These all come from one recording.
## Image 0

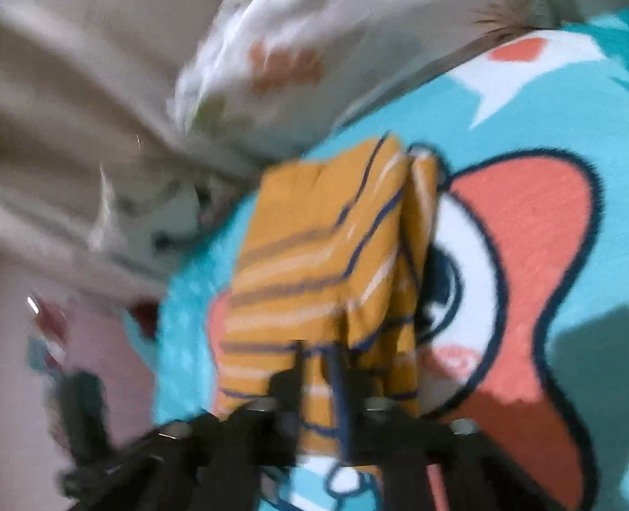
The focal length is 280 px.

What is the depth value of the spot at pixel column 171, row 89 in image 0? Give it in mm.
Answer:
311 mm
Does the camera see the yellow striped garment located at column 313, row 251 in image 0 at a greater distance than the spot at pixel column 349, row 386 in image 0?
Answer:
yep
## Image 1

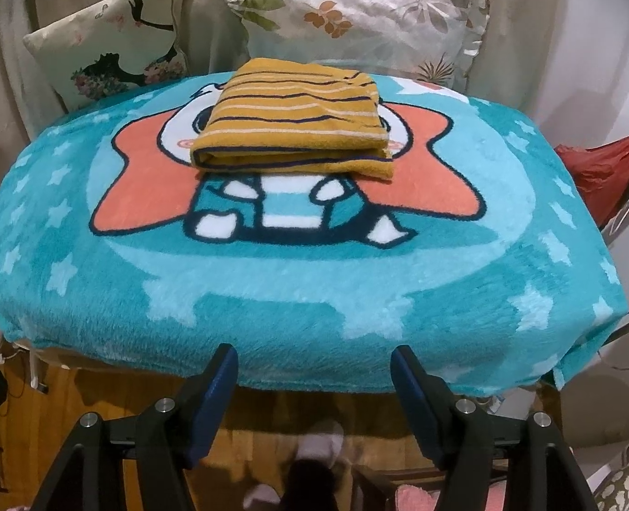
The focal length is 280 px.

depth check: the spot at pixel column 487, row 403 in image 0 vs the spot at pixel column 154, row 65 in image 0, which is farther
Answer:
the spot at pixel column 154, row 65 in image 0
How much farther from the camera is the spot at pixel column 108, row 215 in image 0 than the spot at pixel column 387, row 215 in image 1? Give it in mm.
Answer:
167 mm
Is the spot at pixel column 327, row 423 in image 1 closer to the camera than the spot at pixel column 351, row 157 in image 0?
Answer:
nope
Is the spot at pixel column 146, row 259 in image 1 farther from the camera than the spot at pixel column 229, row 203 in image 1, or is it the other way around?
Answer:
the spot at pixel column 229, row 203 in image 1
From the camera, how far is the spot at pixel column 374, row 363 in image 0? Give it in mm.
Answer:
138 mm
